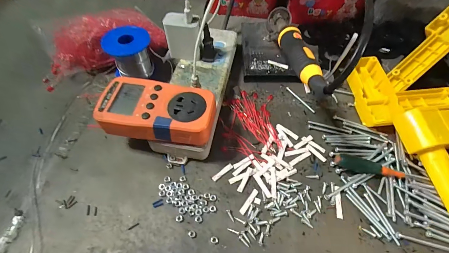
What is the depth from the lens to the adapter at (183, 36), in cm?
34.5
